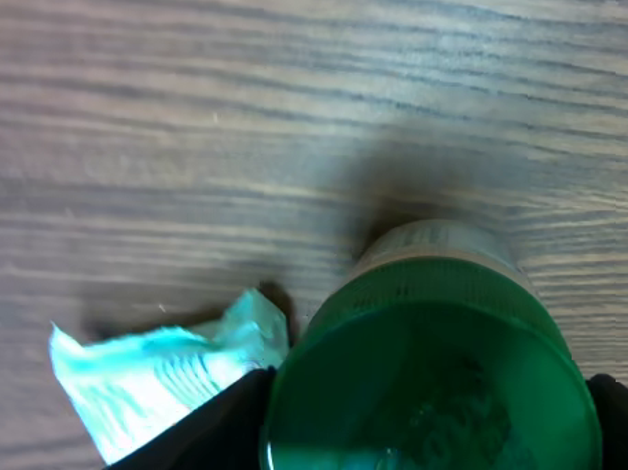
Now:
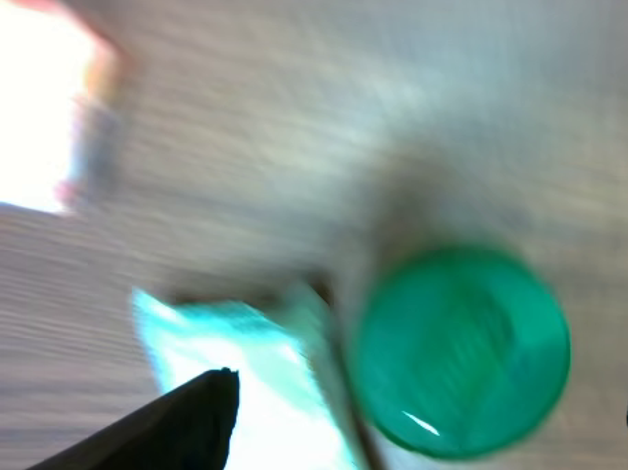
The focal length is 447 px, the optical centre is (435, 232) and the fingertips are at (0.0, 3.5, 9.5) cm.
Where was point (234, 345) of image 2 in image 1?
[164, 380]
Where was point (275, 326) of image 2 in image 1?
[214, 350]
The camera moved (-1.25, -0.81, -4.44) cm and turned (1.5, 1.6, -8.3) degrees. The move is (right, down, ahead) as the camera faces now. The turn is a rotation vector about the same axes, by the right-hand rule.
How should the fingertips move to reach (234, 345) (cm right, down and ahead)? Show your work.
Match in image 1: (164, 380)
Lens distortion: small
Corrected for the turn = (164, 380) rotated by (-1.5, -1.6, 8.3) degrees = (124, 353)
Shift in x = 124 − 234 = -110 px
Pixels from centre = 124 − 435 = -311 px
Depth = (focal length × move right − pixels from centre × move ahead) / shift = (447 × (-1.25) − (-311) × (-4.44)) / (-110) = (-558.75 − 1380.84) / (-110) = -1939.59 / (-110) = 17.6 cm
Right of the camera = (x − centre x) × depth / focal length = (234 − 435) × 17.6 / 447 = -7.9 cm
Down from the camera = (y − centre y) × depth / focal length = (345 − 232) × 17.6 / 447 = 4.4 cm
From the fingertips = (right, down, depth) − fingertips = (-7.9, 4.4, 17.6) − (0.0, 3.5, 9.5) = (-7.9, 0.9, 8.1) cm
Is that point where the fingertips would close? no
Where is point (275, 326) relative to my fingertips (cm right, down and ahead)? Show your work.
Match in image 1: (214, 350)
Lens distortion: small
Corrected for the turn = (214, 350) rotated by (-1.5, -1.6, 8.3) degrees = (181, 330)
Shift in x = 181 − 275 = -94 px
Pixels from centre = 181 − 435 = -254 px
Depth = (focal length × move right − pixels from centre × move ahead) / shift = (447 × (-1.25) − (-254) × (-4.44)) / (-94) = (-558.75 − 1127.76) / (-94) = -1686.51 / (-94) = 17.9 cm
Right of the camera = (x − centre x) × depth / focal length = (275 − 435) × 17.9 / 447 = -6.4 cm
Down from the camera = (y − centre y) × depth / focal length = (326 − 232) × 17.9 / 447 = 3.8 cm
From the fingertips = (right, down, depth) − fingertips = (-6.4, 3.8, 17.9) − (0.0, 3.5, 9.5) = (-6.4, 0.3, 8.4) cm
Is that point where the fingertips would close? no
